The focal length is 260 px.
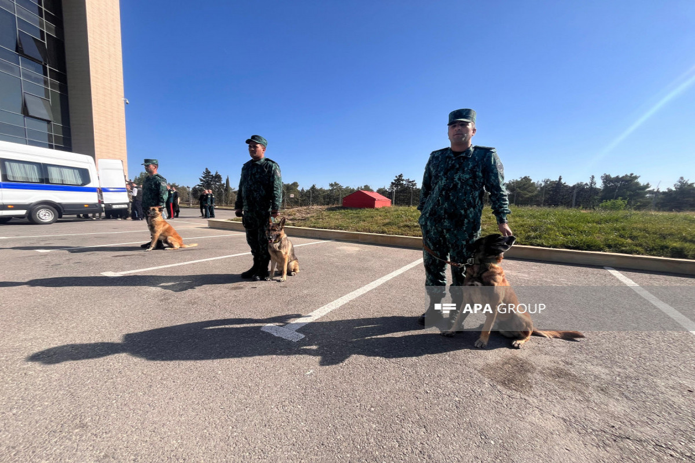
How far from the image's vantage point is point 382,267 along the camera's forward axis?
4.99 metres

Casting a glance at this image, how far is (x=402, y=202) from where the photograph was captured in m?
26.7

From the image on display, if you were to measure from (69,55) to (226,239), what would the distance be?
2625 cm

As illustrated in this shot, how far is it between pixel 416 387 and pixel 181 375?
5.45 feet

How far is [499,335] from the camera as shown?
2604 millimetres

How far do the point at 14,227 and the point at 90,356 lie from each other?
1180 centimetres

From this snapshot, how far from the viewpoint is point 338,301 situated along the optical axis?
130 inches

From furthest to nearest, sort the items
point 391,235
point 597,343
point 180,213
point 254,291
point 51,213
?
point 180,213
point 51,213
point 391,235
point 254,291
point 597,343

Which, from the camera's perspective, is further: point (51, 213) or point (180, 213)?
point (180, 213)

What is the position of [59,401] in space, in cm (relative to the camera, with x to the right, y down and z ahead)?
(-174, 103, 156)

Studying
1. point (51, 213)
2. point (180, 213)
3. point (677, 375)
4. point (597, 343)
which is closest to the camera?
point (677, 375)

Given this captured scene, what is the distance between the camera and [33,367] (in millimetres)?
1856

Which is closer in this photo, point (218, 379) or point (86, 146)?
point (218, 379)

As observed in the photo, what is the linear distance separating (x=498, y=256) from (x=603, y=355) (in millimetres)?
1221

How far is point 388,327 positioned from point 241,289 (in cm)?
221

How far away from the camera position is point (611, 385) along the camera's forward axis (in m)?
1.85

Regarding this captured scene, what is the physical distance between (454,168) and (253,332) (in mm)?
2487

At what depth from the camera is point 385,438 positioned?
1.39m

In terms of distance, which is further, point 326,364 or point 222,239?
point 222,239

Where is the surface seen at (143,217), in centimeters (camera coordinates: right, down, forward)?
(-1080, -75, 1367)

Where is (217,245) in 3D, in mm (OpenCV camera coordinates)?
(-3503, 382, 6961)

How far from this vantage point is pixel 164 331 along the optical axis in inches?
95.3

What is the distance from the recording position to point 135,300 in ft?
10.3
